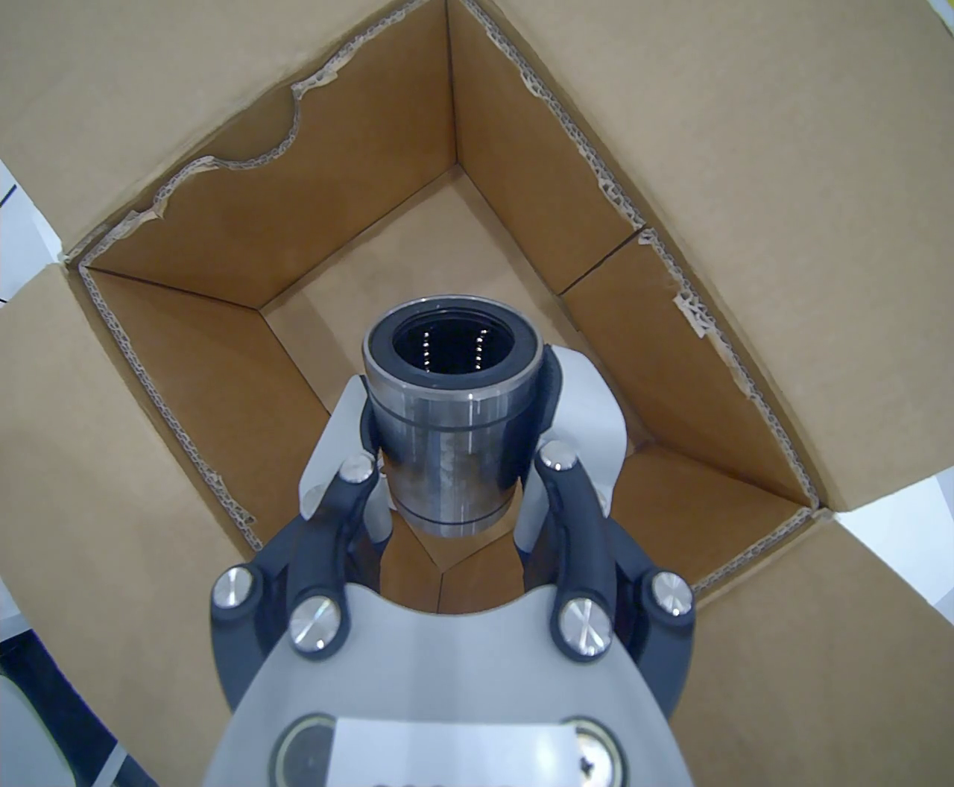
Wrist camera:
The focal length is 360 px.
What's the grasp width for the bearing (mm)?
45 mm

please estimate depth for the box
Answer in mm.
201 mm

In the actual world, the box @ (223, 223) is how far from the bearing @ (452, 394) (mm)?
200 mm

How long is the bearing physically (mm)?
80 mm

